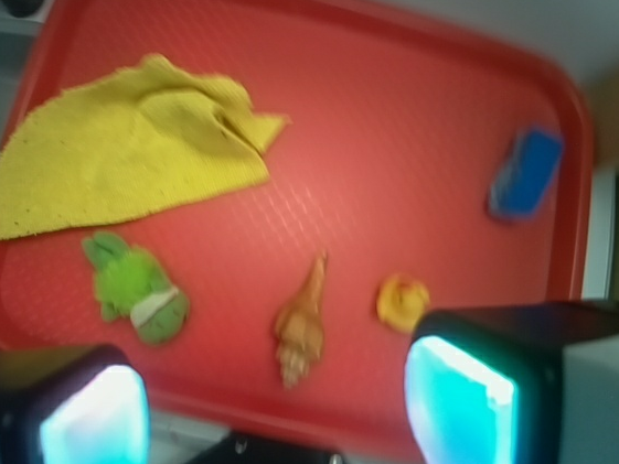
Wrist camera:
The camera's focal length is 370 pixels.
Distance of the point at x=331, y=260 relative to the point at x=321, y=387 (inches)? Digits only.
3.2

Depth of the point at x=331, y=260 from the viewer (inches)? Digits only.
9.5

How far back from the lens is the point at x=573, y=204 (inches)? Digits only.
10.5

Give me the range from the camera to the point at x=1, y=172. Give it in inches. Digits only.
7.9

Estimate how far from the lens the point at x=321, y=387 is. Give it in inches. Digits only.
9.1

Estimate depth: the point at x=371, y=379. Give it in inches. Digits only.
9.3

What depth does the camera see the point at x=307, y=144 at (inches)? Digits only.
9.8

